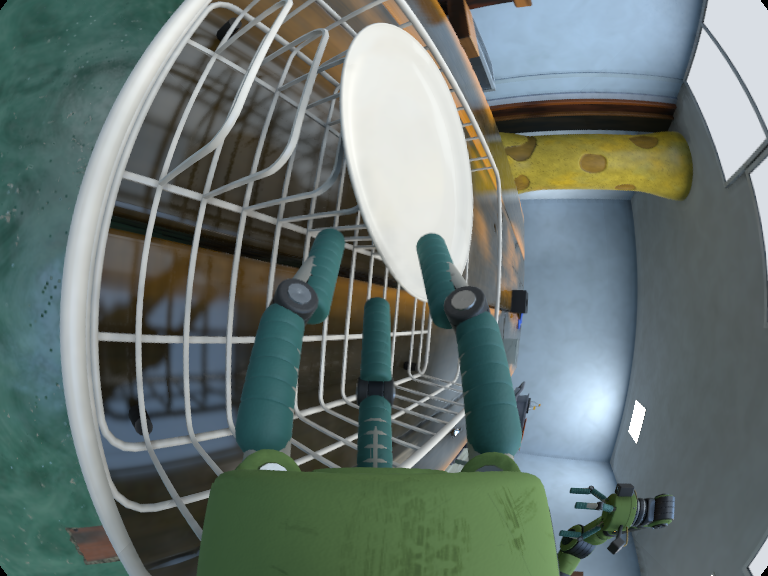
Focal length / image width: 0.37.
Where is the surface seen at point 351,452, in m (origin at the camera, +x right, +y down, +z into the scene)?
(-0.040, 0.200, 0.307)

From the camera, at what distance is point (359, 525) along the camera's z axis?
0.027 m

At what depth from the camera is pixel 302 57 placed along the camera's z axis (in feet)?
0.608

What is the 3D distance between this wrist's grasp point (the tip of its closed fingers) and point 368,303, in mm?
23

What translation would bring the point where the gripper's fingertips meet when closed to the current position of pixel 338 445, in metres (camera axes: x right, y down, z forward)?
(-0.029, 0.110, 0.042)

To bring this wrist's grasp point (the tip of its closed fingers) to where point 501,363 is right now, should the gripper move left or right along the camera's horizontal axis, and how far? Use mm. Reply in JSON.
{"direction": "right", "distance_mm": 34}

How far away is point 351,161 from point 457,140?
18.2cm

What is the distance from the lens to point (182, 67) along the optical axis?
0.121 meters

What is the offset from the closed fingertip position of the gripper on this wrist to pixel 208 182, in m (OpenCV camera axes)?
(-0.103, -0.060, 0.011)

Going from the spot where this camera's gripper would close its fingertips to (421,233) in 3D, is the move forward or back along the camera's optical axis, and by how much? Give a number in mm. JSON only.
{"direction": "forward", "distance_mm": 67}

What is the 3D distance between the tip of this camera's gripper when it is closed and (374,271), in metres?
0.208

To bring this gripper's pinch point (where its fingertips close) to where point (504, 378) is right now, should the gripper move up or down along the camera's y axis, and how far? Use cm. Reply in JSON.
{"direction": "down", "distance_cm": 2.6}

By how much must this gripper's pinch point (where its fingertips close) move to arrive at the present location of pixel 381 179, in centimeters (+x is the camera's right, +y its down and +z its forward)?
(0.1, -5.7, 2.1)

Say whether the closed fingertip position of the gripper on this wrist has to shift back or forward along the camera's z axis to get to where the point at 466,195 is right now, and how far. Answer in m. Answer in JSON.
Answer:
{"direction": "forward", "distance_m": 0.130}

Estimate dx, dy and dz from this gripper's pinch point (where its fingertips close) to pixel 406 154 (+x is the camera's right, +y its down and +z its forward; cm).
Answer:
(1.7, -8.6, 4.6)

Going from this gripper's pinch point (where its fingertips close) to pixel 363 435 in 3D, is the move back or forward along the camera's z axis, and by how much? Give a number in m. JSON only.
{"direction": "back", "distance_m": 0.028}

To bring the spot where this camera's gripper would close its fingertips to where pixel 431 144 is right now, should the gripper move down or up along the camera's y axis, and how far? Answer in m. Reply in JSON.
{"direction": "up", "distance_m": 0.114}

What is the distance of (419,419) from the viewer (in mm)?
473

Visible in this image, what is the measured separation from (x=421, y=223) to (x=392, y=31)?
138 millimetres

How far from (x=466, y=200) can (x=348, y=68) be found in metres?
0.185
